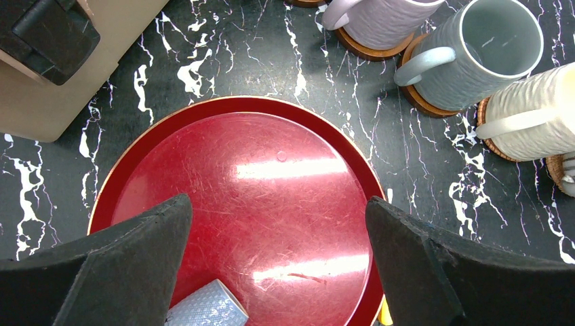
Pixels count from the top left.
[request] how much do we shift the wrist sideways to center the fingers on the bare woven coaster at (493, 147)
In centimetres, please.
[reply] 27.4 cm to the right
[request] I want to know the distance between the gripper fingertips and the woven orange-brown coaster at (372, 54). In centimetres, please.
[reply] 28.0 cm
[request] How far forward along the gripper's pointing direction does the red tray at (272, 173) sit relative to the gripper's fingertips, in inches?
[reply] 4.7 in
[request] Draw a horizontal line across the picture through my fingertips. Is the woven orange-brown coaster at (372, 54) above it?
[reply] yes
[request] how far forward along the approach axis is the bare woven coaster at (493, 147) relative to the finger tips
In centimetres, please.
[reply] 17.4 cm
